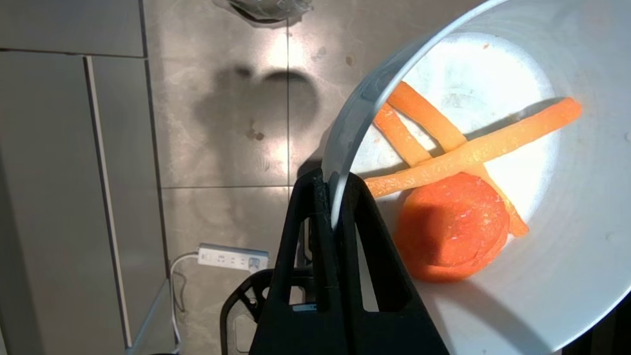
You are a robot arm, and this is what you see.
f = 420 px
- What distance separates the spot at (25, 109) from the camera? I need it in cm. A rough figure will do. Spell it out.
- fifty-one centimetres
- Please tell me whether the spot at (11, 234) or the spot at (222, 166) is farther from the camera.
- the spot at (222, 166)
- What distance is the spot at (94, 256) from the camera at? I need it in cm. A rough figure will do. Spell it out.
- seventy centimetres
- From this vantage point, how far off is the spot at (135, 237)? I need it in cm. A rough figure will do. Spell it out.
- ninety-two centimetres
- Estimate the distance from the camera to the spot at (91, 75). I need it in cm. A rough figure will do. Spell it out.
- seventy-one centimetres
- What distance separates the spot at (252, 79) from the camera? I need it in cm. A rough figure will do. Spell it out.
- one hundred sixteen centimetres
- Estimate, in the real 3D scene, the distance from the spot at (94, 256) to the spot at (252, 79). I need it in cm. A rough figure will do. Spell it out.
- sixty-five centimetres
